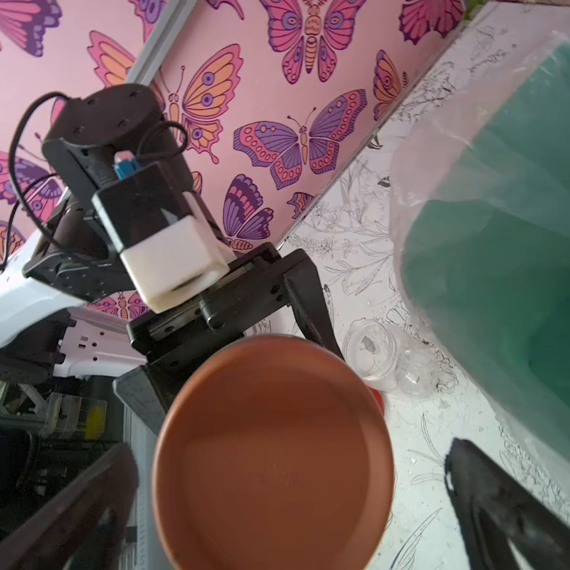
Moving straight along its axis, the tool tip reaches the level of the brown lid after 0.3 inches.
The end effector points straight at the brown lid after shifting 0.2 inches to the left and 0.4 inches down.
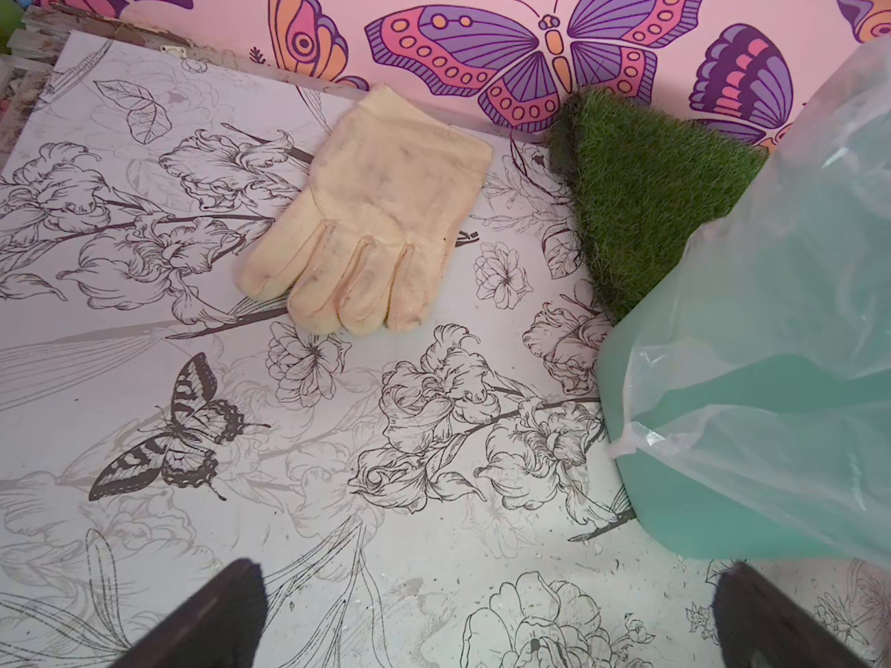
Moving straight along its axis, the tool tip reaches the level of the beige glove after 11.8 inches.
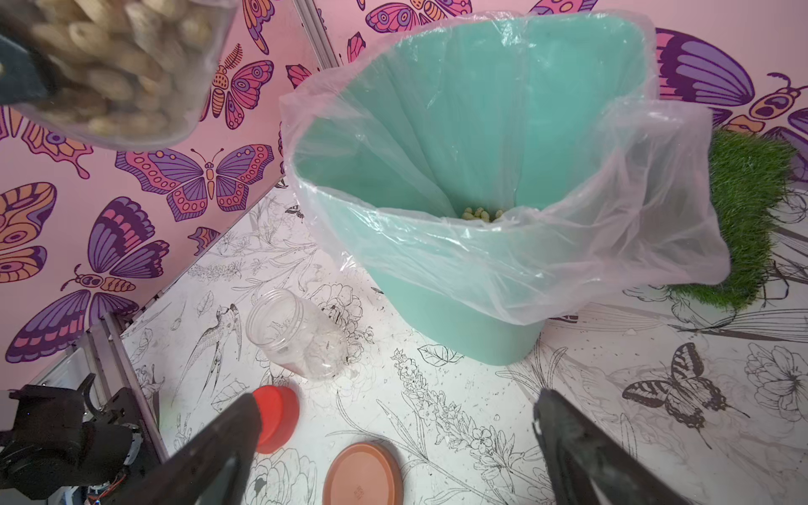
Moving straight along its axis, the tool tip reaches the level of the brown lid after 4.0 inches.
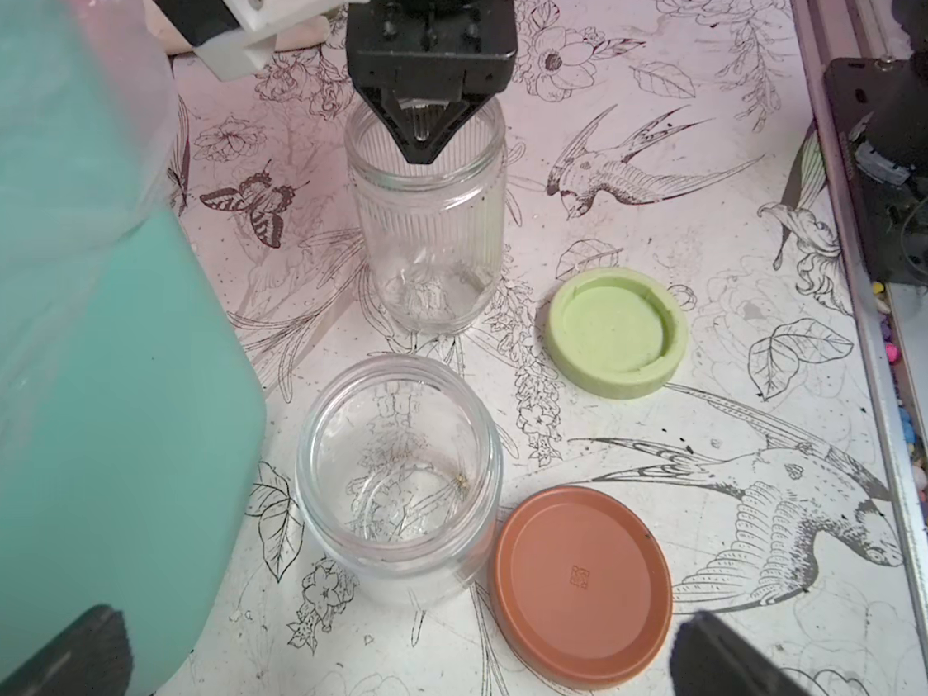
Moving straight along its axis, the tool tip reaches the level of the pale green lid at (618,324) after 9.5 inches.
